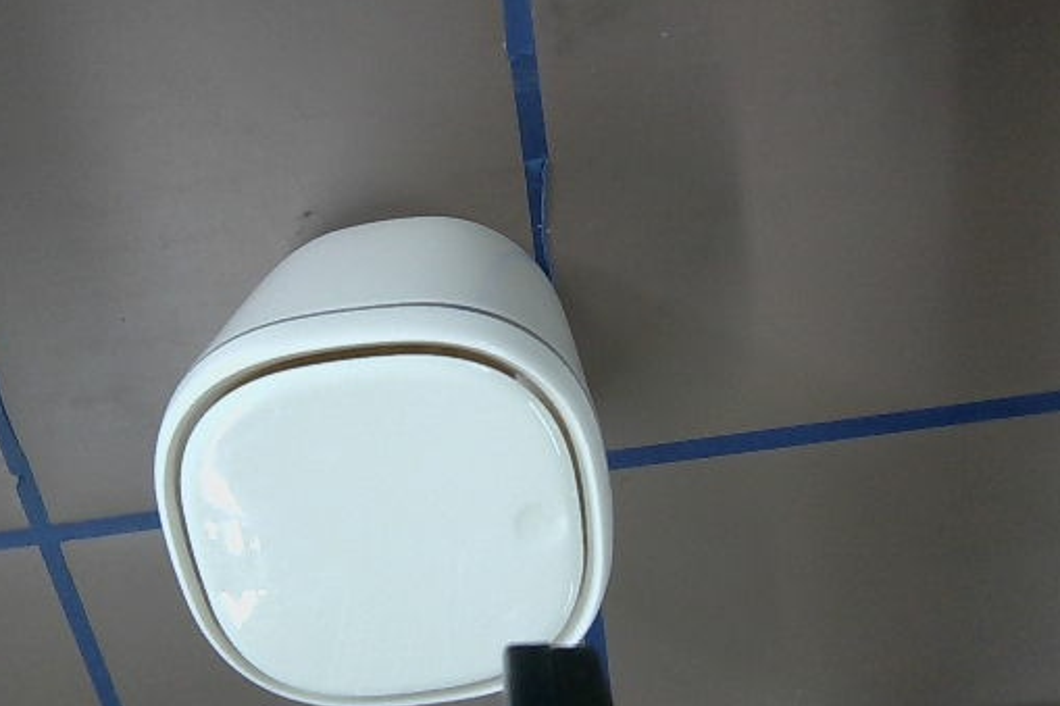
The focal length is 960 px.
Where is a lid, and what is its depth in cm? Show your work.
Location: (380, 502)
Endpoints: (187, 543), (581, 510)
Apparent span = √((581 − 187)² + (543 − 510)²) = 395 px
Actual span ≈ 11.5 cm
Distance = focal length × actual span / apparent span = 960 × 11.5 / 395 = 27.9 cm
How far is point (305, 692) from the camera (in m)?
0.300
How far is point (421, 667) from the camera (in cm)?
29.8
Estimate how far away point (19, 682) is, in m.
0.475
